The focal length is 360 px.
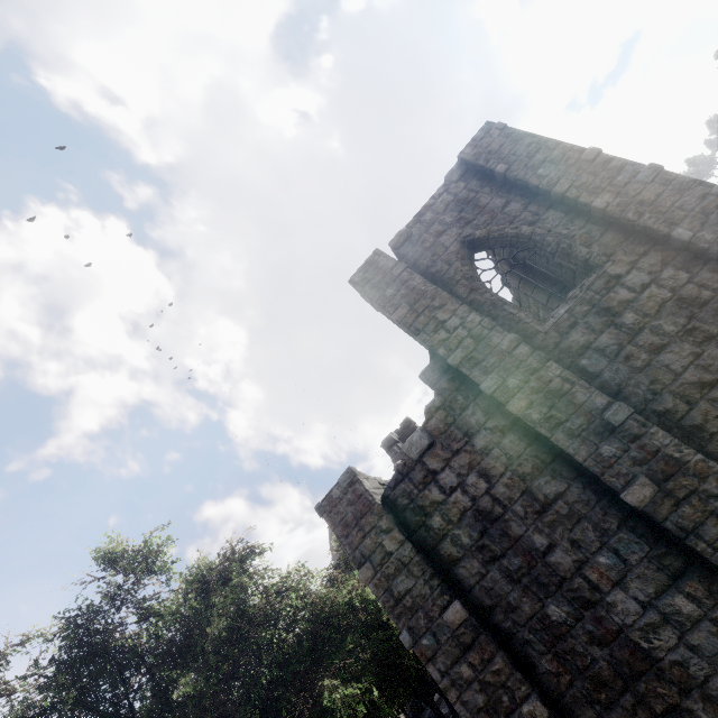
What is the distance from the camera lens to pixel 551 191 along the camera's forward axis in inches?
337

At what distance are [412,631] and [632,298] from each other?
26.0 feet

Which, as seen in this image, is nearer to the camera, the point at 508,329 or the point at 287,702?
the point at 508,329

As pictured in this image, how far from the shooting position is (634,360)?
22.7 ft

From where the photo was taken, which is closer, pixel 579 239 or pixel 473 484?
pixel 473 484

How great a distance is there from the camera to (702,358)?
6.48m

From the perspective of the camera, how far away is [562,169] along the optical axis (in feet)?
28.3

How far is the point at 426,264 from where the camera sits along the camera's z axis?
32.3ft

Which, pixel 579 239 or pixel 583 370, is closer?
pixel 583 370

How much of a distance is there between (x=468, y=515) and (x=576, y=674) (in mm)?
2818

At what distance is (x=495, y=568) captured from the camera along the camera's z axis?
6895mm

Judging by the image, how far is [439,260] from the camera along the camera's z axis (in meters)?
9.70

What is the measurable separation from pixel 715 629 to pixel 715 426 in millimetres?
3087

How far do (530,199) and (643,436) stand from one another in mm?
6149

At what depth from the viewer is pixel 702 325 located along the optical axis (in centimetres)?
664

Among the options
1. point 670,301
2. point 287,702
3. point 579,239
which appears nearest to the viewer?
point 670,301

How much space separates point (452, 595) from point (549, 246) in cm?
793

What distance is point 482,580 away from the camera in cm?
692

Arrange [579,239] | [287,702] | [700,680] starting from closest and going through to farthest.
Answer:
[700,680] < [579,239] < [287,702]

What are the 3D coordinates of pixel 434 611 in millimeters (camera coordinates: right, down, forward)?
(1450, 4845, 6875)

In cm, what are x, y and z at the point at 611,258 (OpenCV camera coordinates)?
(546, -217, 775)

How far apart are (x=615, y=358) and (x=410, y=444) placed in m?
4.53

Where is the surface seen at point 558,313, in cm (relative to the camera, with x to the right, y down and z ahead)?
(439, -100, 791)
